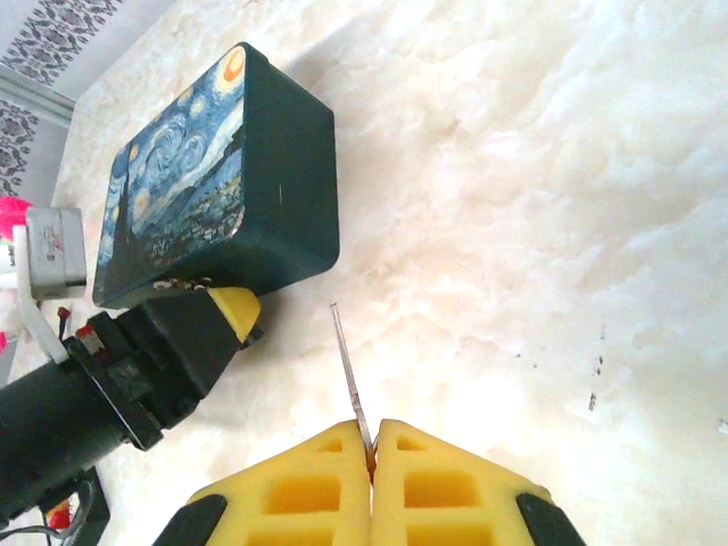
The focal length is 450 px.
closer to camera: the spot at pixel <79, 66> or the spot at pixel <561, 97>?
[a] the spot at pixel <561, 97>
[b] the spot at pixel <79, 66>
[a]
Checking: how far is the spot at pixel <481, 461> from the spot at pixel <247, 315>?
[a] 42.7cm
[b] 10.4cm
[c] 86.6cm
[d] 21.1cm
[d]
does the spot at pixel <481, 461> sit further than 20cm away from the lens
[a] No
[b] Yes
[a]
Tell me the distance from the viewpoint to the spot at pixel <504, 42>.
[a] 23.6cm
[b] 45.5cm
[a]
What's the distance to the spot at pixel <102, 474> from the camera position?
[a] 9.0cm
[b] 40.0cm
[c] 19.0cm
[b]
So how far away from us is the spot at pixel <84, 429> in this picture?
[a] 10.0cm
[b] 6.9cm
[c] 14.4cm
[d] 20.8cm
[d]
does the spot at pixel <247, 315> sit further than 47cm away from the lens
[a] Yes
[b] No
[b]
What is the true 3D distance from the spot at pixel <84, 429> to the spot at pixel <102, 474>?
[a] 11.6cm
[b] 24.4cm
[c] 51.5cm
[b]
